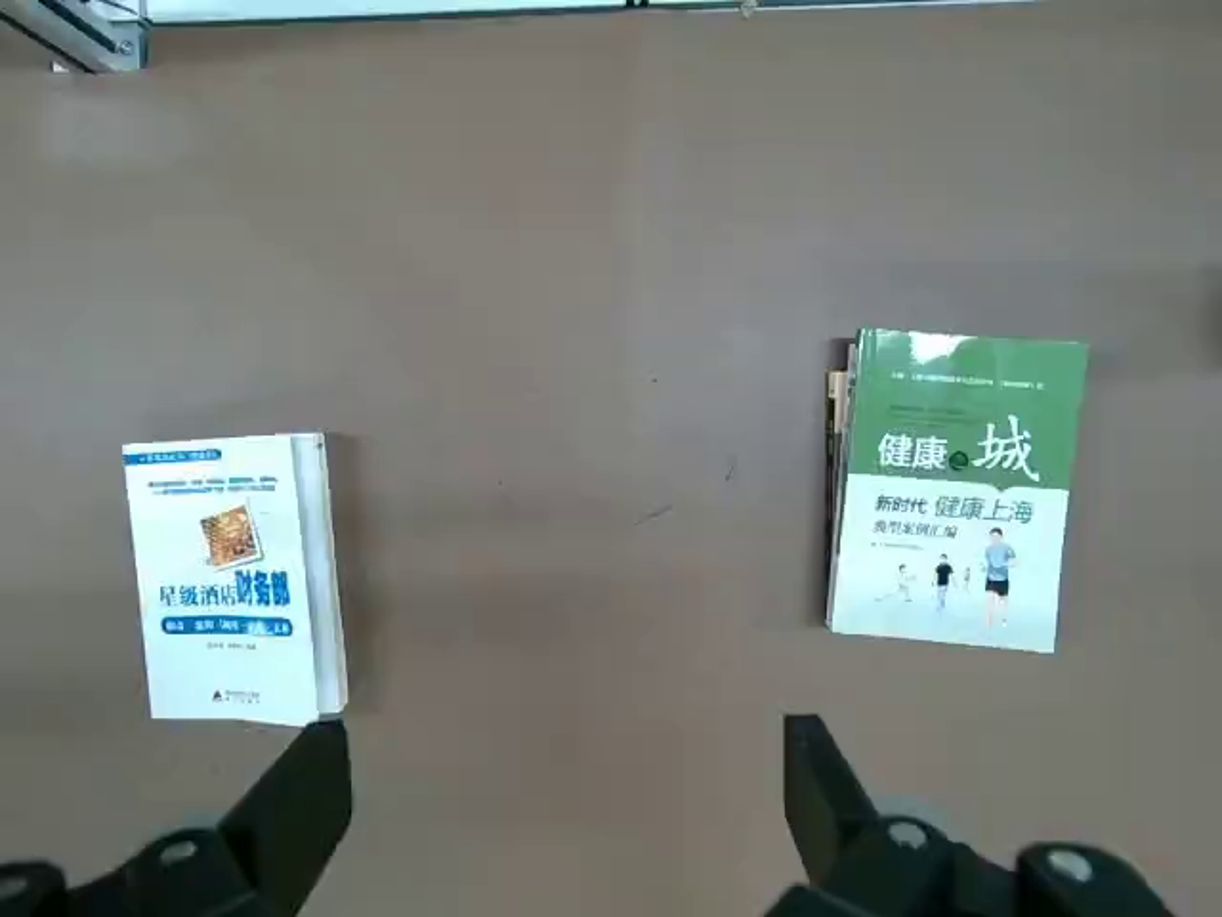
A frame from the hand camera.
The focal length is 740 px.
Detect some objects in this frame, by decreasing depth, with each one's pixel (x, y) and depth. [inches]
- white book: [233, 539]; 23.6 in
- green and white book: [951, 509]; 22.5 in

